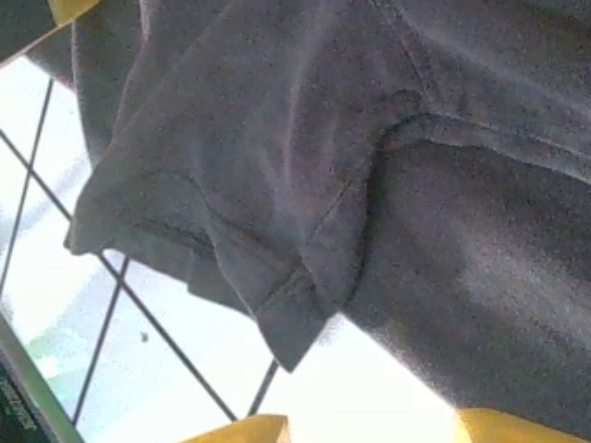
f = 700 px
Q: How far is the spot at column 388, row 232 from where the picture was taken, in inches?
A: 8.7
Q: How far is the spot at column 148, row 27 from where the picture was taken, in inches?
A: 10.5
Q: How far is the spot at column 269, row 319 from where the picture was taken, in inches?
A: 9.9
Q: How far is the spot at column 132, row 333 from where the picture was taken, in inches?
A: 13.4
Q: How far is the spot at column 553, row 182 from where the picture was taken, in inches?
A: 7.1
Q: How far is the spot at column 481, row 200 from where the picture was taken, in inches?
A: 7.7
